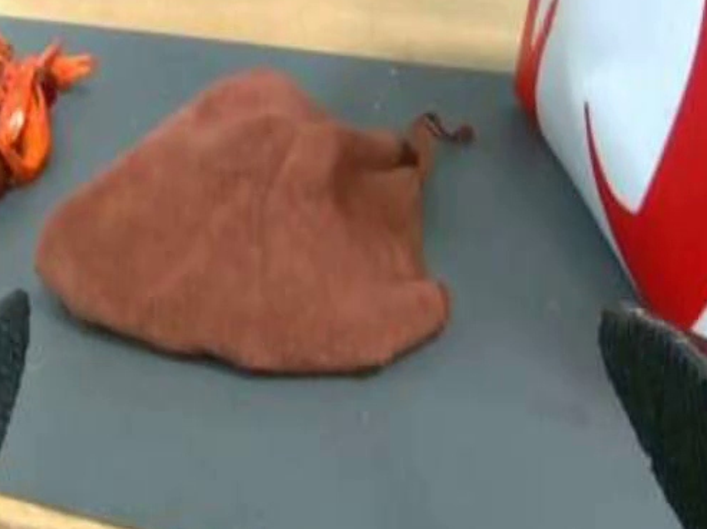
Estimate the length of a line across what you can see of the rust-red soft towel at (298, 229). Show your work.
Physical size ≈ 14.6 cm
Edges: (91, 182), (422, 257)
Apparent size = √((422 − 91)² + (257 − 182)²) = 339 px
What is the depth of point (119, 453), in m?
0.230
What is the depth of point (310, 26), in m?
0.600
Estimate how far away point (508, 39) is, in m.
0.592
